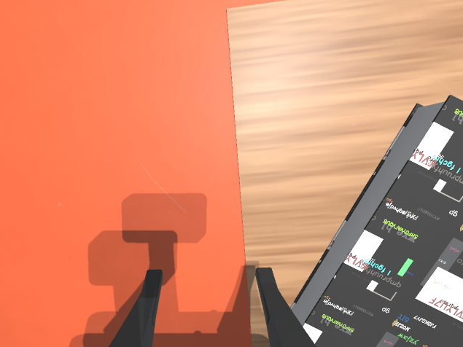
How far is the surface at (461, 151) in front of your fingers, counting only the gripper's forward direction? Tell me briefly.
Something like 2.2 cm.
How far is the surface at (2, 184) in front of your fingers, counting only the gripper's forward direction? Tell me briefly.
Something like 4.4 cm.
How far is the surface at (69, 87) in front of your fingers, counting only the gripper's forward direction? Tell me briefly.
Something like 6.7 cm.
Estimate the camera's range to the book. Tell me briefly.
Its depth is about 12.1 cm.
Sideways adjustment for the book? Tell me briefly.
It comes to 10.3 cm to the right.
Side offset from my fingertips to the surface at (2, 184)? Tell me briefly.
Just about 13.8 cm to the left.
How much lateral travel brings the tool tip in line with the surface at (69, 87)? Tell me briefly.
Maybe 8.6 cm to the left.
